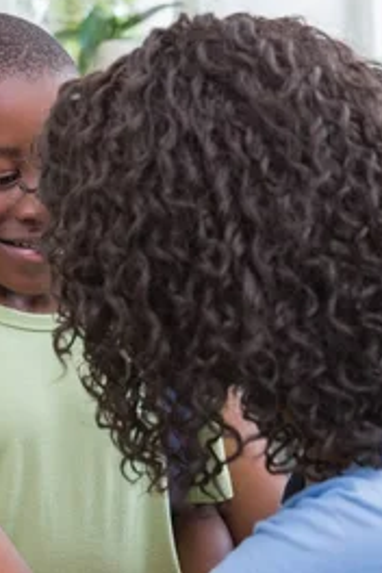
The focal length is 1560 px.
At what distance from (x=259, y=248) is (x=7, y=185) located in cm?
31

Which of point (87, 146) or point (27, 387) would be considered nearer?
point (87, 146)

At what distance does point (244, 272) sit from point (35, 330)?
0.97 feet

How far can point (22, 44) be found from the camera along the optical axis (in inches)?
42.6

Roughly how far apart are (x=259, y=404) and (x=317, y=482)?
5cm

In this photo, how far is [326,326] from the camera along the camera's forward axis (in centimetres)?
79

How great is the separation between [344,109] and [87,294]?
17 centimetres

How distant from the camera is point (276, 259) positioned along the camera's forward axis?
0.79 meters

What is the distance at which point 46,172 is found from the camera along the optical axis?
2.78ft

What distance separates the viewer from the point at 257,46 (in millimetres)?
800

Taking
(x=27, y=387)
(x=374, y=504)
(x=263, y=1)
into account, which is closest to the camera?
(x=374, y=504)

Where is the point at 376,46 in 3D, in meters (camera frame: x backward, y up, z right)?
(-5.39, 0.82, 0.64)

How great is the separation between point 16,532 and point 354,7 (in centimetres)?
461

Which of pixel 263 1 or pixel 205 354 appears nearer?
pixel 205 354

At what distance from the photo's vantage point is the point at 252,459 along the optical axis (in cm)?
111

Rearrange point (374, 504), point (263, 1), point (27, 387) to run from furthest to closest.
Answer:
point (263, 1), point (27, 387), point (374, 504)

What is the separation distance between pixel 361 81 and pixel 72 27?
174 inches

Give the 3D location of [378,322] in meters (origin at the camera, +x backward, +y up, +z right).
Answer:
(-0.79, -0.02, 0.10)

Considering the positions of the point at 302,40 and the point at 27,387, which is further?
the point at 27,387

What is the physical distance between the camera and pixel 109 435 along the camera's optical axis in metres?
1.01

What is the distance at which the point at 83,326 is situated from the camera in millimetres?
835

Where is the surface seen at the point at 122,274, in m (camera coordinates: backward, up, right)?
(-0.80, 0.01, -0.04)

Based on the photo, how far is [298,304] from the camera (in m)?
0.79
